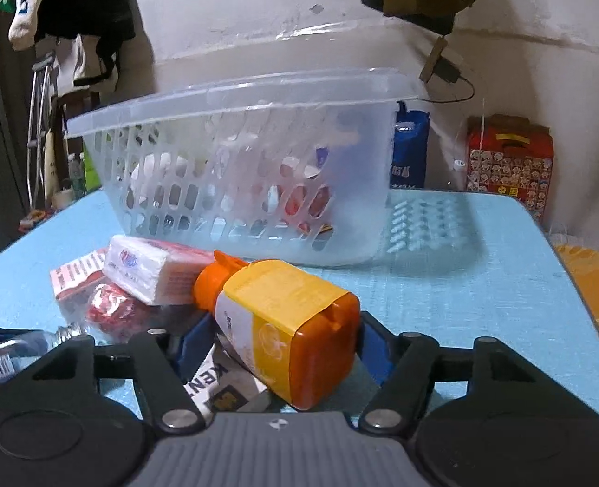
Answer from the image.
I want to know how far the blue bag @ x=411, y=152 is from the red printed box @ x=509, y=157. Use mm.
About 284mm.
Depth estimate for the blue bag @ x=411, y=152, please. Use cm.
About 78.3cm.
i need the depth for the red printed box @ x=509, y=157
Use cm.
About 77.1cm.
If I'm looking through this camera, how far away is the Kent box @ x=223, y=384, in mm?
About 137mm.
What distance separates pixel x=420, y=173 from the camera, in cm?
About 83.7cm.
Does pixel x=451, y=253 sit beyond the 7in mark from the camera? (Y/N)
Y.
